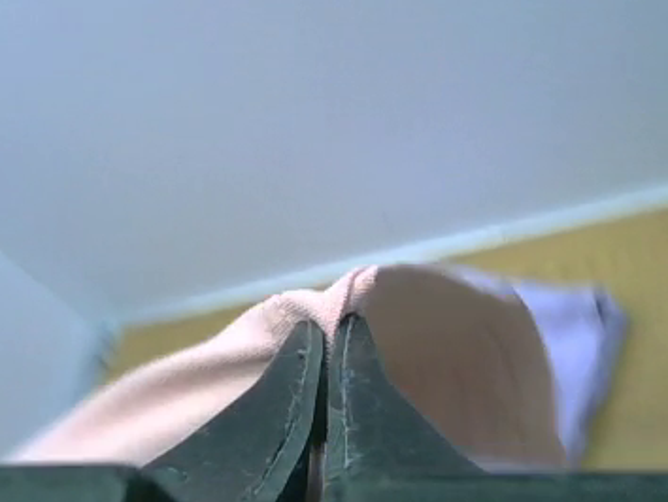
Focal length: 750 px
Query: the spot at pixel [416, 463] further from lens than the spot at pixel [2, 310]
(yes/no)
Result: No.
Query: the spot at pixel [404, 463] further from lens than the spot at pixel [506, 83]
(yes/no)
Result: No.
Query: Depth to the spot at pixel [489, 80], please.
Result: 26.2 inches.
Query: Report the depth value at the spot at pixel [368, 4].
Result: 24.6 inches.
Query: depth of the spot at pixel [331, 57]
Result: 26.4 inches.
